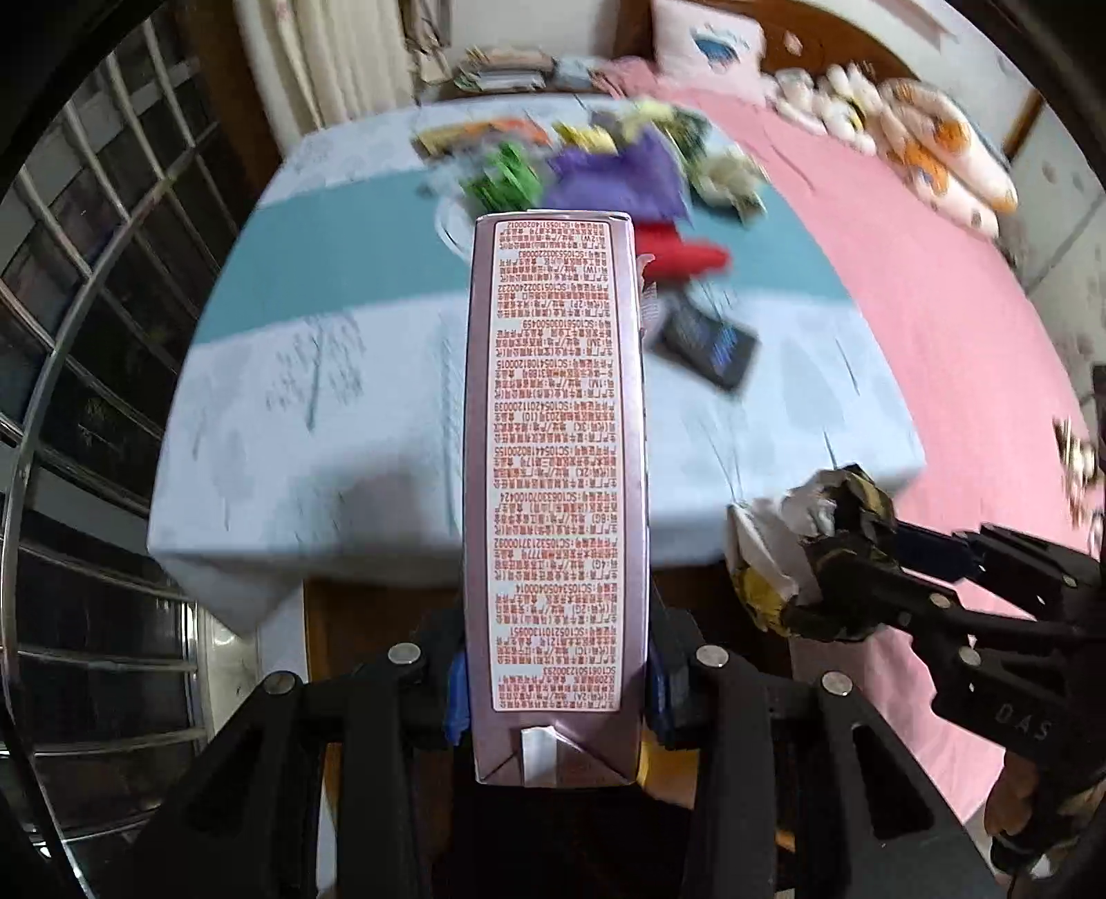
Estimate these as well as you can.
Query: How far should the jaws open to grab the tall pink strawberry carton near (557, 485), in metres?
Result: Just about 0.03 metres.
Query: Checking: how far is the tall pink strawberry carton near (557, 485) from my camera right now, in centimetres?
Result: 8 centimetres.
